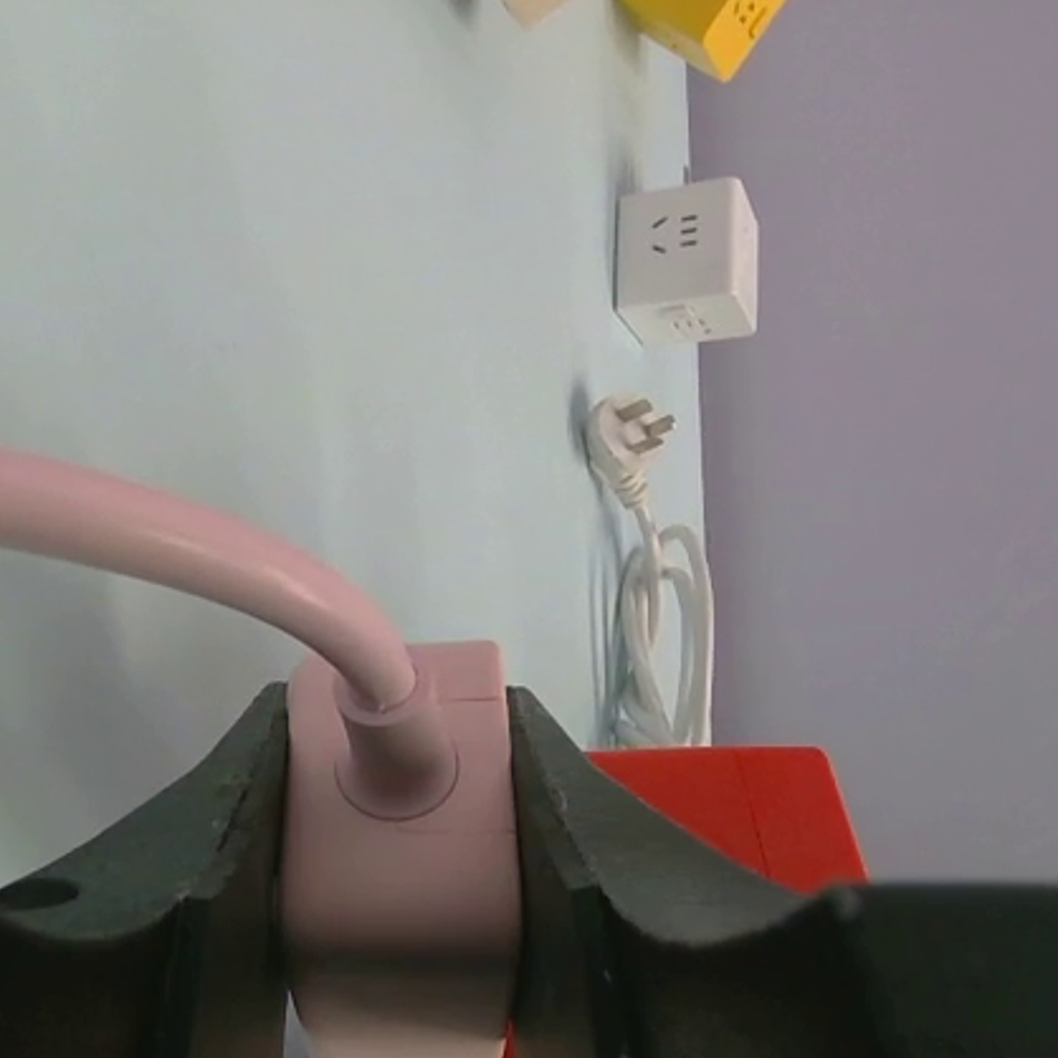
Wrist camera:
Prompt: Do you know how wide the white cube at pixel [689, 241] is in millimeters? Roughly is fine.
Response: 67mm

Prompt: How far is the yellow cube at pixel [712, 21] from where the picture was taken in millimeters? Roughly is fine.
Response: 465mm

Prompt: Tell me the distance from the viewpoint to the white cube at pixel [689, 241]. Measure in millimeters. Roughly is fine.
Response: 469mm

